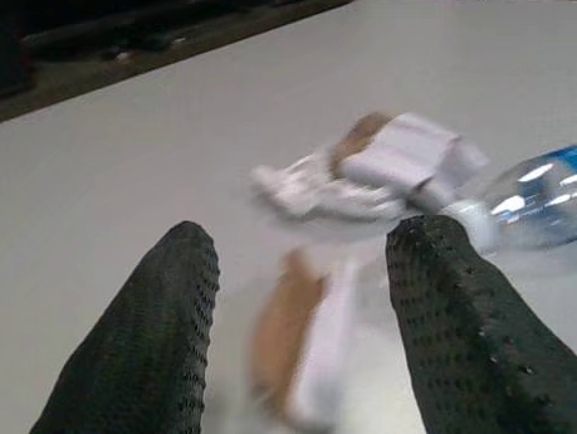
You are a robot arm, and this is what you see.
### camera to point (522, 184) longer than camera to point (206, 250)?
Yes.

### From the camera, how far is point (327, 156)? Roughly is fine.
37 cm.

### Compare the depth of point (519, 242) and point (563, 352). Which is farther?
Point (519, 242).

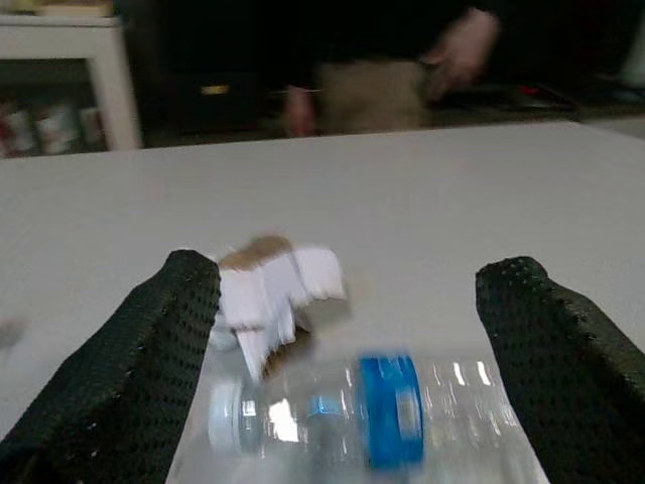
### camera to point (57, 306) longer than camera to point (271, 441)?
Yes.

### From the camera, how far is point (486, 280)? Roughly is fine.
10 cm.

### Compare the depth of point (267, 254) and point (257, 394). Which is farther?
Point (267, 254).

